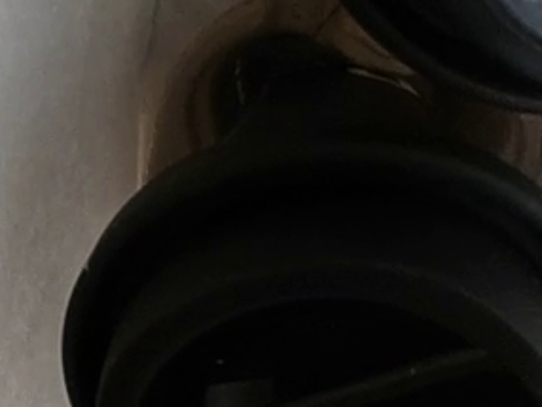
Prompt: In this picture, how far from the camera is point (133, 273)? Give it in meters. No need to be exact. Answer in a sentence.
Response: The estimated depth of point (133, 273) from the camera is 0.08 m.

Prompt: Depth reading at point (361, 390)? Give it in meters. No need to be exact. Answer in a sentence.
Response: Point (361, 390) has a depth from the camera of 0.07 m.

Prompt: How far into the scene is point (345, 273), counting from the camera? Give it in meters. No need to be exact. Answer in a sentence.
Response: Relative to the camera, point (345, 273) sits at a depth of 0.07 m.

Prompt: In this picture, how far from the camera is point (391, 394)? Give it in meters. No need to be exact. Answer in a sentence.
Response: Judging by eye, point (391, 394) is 0.07 m from the camera.

